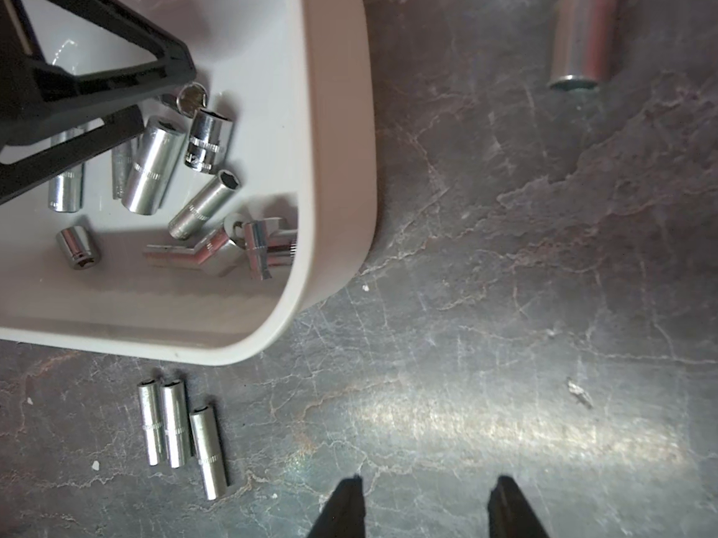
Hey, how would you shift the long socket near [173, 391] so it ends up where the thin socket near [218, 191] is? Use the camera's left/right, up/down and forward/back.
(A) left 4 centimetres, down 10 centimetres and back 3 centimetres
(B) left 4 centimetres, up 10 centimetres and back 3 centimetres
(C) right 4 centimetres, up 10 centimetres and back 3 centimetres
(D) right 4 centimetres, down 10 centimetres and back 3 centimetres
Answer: C
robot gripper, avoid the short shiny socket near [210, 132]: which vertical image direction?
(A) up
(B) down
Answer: B
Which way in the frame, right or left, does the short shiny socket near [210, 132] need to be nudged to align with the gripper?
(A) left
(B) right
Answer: B
